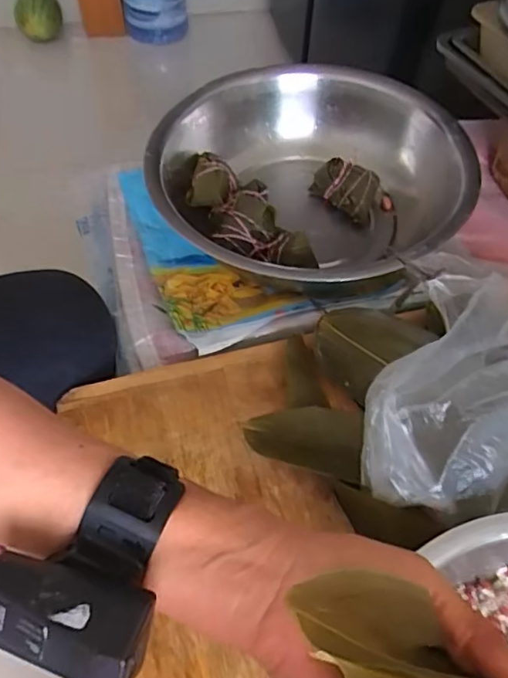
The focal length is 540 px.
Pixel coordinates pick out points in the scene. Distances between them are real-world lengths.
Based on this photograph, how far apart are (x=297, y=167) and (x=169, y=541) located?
638mm

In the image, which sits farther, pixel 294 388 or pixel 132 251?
pixel 132 251

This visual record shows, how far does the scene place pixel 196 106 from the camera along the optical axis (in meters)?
0.703

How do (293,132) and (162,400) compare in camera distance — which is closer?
(162,400)

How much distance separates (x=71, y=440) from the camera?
0.265m

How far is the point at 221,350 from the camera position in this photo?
1.789 ft

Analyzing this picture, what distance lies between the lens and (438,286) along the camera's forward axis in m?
0.511

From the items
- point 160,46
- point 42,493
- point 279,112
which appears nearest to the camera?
point 42,493

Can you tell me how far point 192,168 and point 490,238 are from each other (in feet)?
1.291

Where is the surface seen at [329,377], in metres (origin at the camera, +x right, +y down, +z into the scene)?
(0.070, 0.036, 0.507)

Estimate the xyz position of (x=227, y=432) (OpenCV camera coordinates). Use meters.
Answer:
(-0.024, 0.084, 0.499)

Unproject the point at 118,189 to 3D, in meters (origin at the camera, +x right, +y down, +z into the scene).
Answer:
(-0.183, -0.202, 0.720)

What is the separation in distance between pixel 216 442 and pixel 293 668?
266 mm

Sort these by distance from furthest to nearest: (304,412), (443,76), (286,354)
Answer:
1. (443,76)
2. (286,354)
3. (304,412)

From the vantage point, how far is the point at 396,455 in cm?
39.8

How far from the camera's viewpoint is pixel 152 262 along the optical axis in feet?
2.096

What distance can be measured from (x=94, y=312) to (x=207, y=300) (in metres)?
0.129

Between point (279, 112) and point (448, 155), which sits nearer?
point (448, 155)

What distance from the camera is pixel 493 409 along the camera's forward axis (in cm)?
38.9

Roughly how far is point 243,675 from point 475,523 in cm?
19.4

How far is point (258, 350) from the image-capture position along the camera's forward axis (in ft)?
1.786

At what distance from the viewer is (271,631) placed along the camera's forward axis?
0.241m

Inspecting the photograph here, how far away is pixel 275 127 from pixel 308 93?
0.215ft
